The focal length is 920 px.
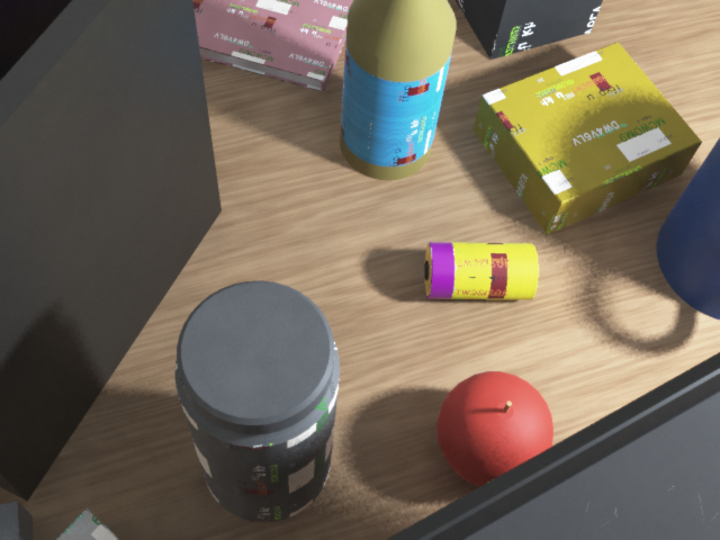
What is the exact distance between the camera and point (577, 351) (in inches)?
20.95

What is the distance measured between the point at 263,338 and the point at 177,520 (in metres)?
0.160

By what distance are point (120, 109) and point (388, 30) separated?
156 millimetres

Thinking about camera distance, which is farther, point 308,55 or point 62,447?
point 308,55

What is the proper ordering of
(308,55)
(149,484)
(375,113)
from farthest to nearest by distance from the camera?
(308,55), (375,113), (149,484)

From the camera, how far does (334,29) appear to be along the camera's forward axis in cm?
62.6

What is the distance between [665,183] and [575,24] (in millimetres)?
132

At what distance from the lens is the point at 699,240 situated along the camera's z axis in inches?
20.25

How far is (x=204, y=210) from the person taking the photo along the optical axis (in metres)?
0.536

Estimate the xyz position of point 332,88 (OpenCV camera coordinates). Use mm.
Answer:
(-19, -122, 616)

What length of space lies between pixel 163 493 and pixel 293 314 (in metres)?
0.166

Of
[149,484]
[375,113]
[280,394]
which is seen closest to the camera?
[280,394]

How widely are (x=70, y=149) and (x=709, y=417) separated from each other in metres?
0.263

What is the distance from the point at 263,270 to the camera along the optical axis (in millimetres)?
546

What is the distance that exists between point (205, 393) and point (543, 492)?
5.20 inches

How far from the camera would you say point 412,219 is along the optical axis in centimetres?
56.9

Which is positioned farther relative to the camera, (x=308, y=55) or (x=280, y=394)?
(x=308, y=55)

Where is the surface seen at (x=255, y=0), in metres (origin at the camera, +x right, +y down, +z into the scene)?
(-0.072, -0.186, 0.635)

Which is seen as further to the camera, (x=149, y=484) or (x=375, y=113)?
(x=375, y=113)

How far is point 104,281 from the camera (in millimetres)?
448

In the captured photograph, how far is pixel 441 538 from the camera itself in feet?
0.938

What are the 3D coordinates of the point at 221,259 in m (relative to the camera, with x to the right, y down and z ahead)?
(-0.083, -0.006, 0.548)

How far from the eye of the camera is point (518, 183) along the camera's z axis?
1.893 feet
